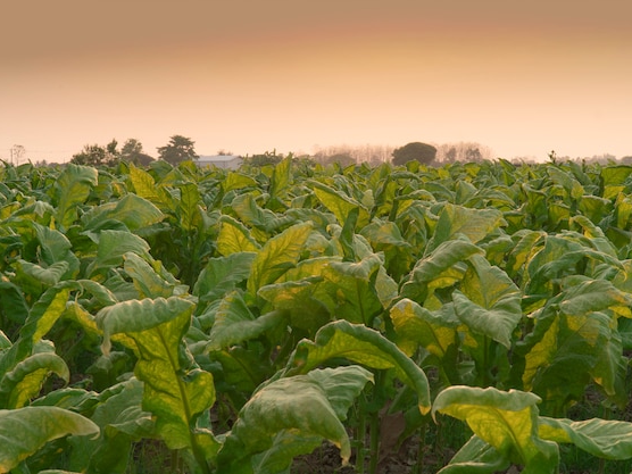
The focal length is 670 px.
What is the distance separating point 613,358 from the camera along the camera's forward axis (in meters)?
1.99

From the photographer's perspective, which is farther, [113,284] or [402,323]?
[113,284]

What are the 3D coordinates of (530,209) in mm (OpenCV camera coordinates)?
(1537, -196, 4805)

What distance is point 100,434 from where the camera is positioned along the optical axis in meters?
1.49

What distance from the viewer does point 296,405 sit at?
1109mm

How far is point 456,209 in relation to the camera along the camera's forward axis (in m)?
2.58

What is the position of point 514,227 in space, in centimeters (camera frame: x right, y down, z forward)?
(129, -6, 436)

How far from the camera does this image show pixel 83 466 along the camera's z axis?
5.08 ft

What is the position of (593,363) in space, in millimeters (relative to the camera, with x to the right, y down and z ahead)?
(796, 361, 1917)

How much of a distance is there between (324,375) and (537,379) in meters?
0.88

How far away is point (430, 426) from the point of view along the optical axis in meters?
3.95

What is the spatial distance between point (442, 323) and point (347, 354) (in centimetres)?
42

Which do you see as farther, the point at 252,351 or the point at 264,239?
the point at 264,239

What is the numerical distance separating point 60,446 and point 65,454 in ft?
6.60

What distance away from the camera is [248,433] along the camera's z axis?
124cm

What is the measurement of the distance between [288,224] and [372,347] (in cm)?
174

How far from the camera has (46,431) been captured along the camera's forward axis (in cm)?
105

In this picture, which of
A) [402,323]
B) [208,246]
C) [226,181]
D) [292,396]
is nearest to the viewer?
[292,396]

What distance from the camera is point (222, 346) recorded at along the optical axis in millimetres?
1726

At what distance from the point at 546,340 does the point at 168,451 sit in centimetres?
239

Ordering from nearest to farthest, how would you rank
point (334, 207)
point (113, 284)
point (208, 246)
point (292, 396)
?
point (292, 396) < point (113, 284) < point (334, 207) < point (208, 246)

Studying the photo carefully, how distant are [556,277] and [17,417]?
206 cm

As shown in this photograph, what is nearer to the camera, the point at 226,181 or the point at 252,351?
the point at 252,351
